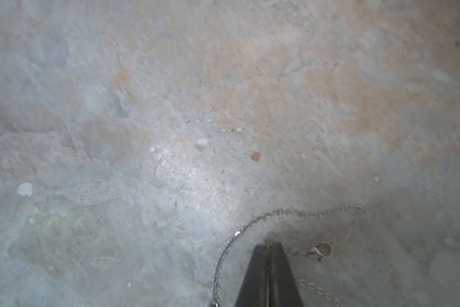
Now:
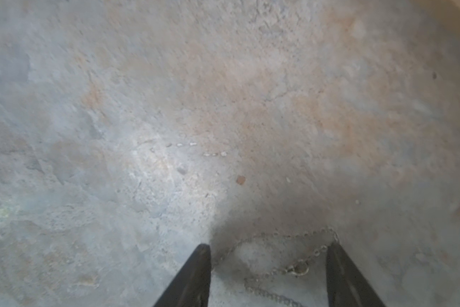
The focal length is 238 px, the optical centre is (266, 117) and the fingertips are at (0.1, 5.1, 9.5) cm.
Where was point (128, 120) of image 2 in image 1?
[151, 99]
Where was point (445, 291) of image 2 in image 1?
out of view
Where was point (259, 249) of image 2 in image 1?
[274, 228]
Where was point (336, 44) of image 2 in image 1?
[350, 17]
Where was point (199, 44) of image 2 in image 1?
[217, 24]
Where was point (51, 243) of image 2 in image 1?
[79, 217]
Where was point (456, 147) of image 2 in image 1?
out of view
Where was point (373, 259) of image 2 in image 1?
[396, 242]
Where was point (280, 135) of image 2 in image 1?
[295, 110]
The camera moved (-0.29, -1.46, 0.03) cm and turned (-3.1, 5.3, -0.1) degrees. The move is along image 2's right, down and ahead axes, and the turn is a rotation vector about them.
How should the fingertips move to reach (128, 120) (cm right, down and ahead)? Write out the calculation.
Same point in image 1: (151, 99)
Lens distortion: small
Corrected for the turn = (151, 99) rotated by (3.1, -5.3, 0.1) degrees = (122, 84)
Disparity in y = 84 - 120 = -36 px
Pixels from centre = 84 - 117 = -33 px
Depth = (focal length * move down - pixels from centre * move ahead) / disparity = (238 * (-1.46) - (-33) * 0.03) / (-36) = (-347.48 - (-0.99)) / (-36) = -346.49 / (-36) = 9.6 cm
Right of the camera = (x - centre x) * depth / focal length = (128 - 266) * 9.6 / 238 = -5.6 cm
Down from the camera = (y - centre y) * depth / focal length = (120 - 117) * 9.6 / 238 = 0.1 cm
From the fingertips = (right, down, depth) - fingertips = (-5.6, 0.1, 9.6) - (0.1, 5.1, 9.5) = (-5.7, -5.0, 0.1) cm
Would closing now pinch that exact spot? no
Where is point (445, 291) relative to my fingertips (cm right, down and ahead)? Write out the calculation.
Same point in image 1: out of view, so can't triangulate
Depth by eye ≈ 9.7 cm
Right of the camera ≈ 7.4 cm
Down from the camera ≈ 6.6 cm
From the fingertips = (right, down, depth) - fingertips = (7.4, 6.6, 9.7) - (0.1, 5.1, 9.5) = (7.3, 1.5, 0.2) cm
Would closing now pinch that exact spot? no
